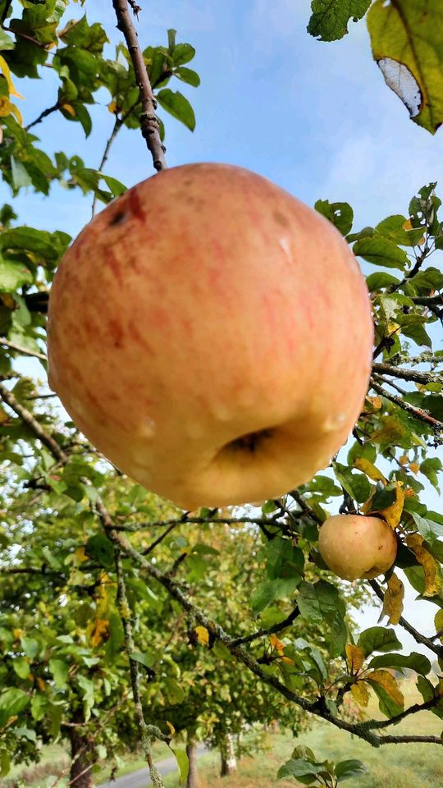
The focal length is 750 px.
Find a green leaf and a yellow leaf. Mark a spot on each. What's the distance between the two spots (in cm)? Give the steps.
Green leaf: at (325, 611), depth ≈ 68.0 cm
Yellow leaf: at (393, 599), depth ≈ 66.0 cm
Offset in the image plane ≈ 5.9 cm
Depth offset = 68.0 - 66.0 = 2.0 cm
Straight-line distance = √(offset in the image plane² + depth offset²) = √(5.9² + 2.0²) = 6.2 cm
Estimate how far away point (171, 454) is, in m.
0.40
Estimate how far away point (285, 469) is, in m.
0.44
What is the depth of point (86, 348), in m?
0.39
